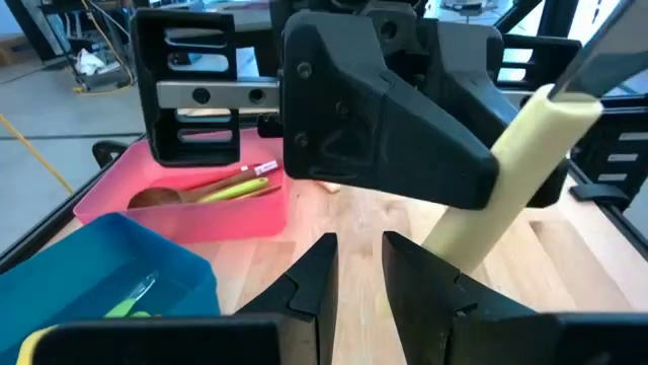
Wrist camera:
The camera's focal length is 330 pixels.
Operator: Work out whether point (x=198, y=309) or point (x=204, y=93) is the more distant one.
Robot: point (x=198, y=309)
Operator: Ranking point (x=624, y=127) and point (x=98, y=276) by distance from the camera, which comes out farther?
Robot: point (x=624, y=127)
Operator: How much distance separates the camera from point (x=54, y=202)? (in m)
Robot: 2.029 metres
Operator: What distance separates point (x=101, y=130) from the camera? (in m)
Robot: 2.885 metres
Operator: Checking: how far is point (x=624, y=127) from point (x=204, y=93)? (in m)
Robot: 0.723 metres
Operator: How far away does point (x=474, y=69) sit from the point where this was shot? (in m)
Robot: 0.114 metres
